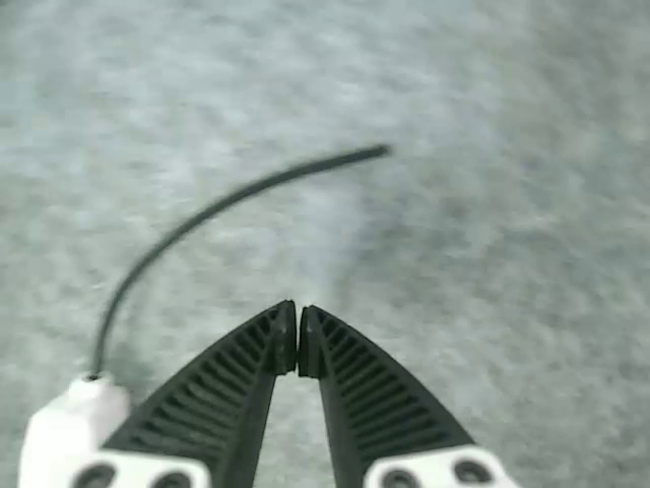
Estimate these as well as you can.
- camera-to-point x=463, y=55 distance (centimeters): 15.3
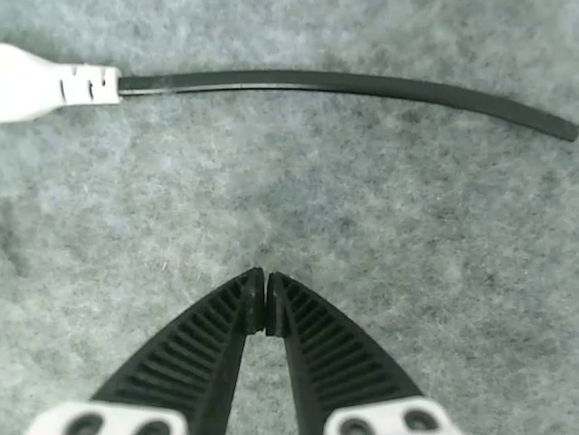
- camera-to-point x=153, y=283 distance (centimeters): 12.9
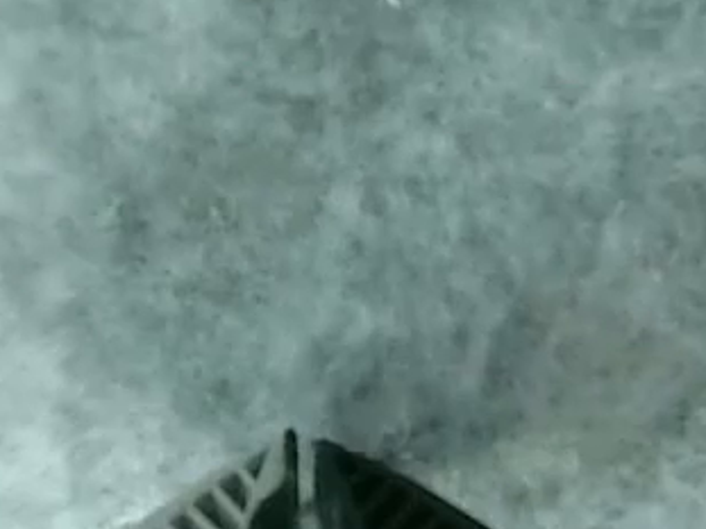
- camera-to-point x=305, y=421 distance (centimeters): 11.5
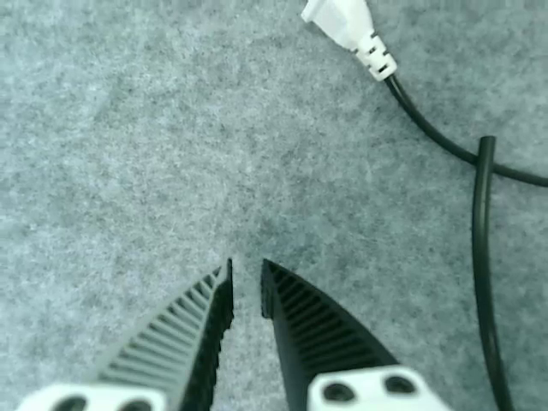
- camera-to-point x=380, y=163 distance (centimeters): 13.6
